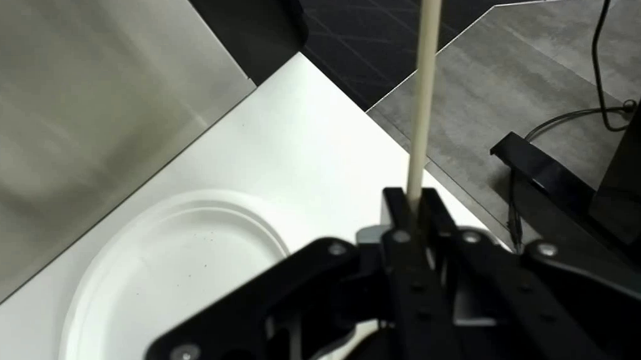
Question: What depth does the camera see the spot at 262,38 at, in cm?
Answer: ~41.7 cm

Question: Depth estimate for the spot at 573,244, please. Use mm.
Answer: ~1087 mm

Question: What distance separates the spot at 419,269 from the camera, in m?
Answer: ~0.105 m

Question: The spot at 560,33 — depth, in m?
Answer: ~1.341 m

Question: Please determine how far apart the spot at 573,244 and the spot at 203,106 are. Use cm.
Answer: ~99.4 cm

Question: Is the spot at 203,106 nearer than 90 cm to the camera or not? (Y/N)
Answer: Y

